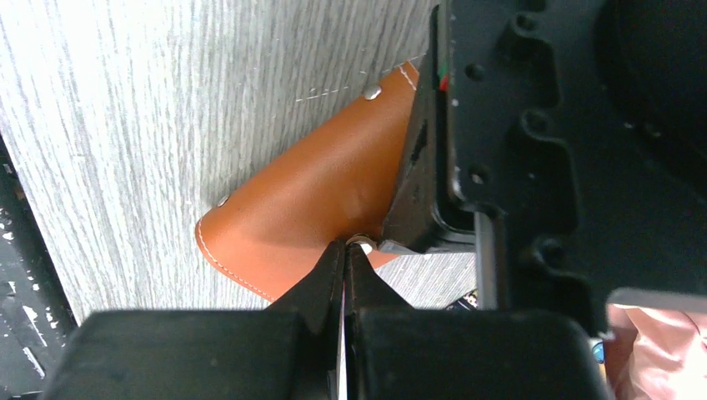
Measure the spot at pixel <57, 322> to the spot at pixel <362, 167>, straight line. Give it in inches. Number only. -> 7.3
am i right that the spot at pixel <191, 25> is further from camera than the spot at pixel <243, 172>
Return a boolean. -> false
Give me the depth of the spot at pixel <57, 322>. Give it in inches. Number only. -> 7.5
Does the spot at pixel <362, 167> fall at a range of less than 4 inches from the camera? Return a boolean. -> false
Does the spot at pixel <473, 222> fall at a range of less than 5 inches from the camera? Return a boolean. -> true
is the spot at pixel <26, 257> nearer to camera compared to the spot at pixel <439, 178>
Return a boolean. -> false
